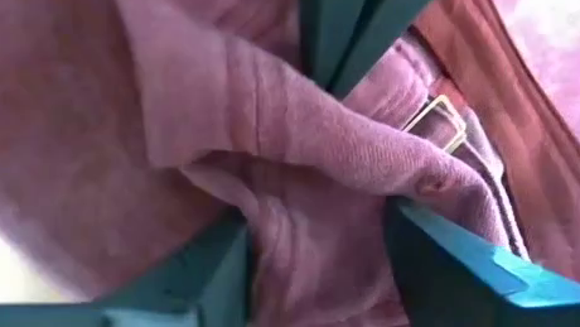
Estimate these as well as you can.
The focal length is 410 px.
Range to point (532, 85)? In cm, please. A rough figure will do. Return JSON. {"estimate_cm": 14}
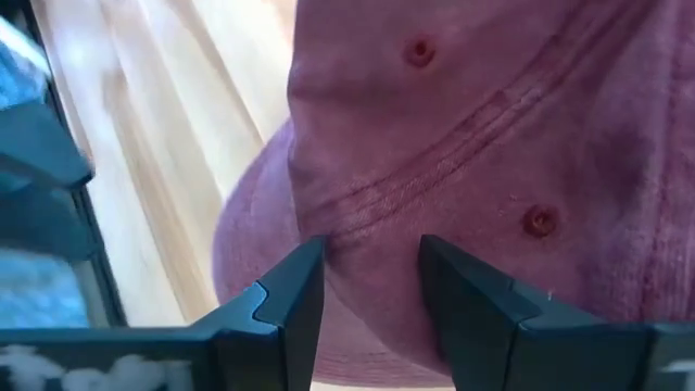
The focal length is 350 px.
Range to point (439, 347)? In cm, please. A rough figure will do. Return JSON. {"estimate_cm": 10}
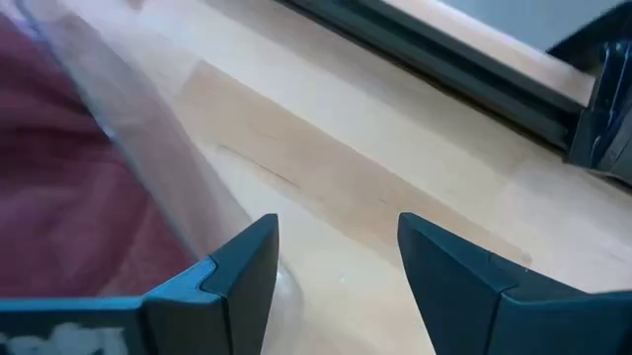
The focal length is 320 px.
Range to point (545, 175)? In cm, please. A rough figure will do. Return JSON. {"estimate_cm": 16}
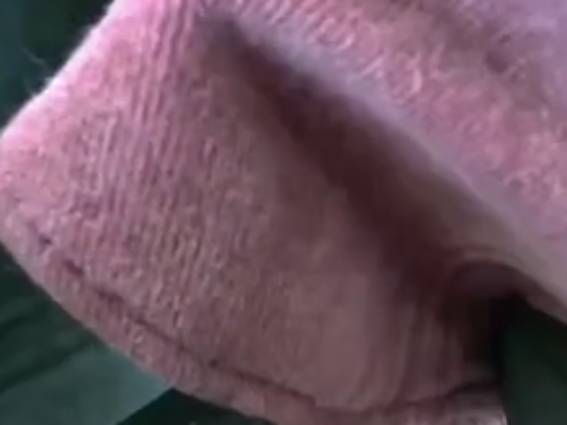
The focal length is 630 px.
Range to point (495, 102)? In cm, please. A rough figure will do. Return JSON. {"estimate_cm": 8}
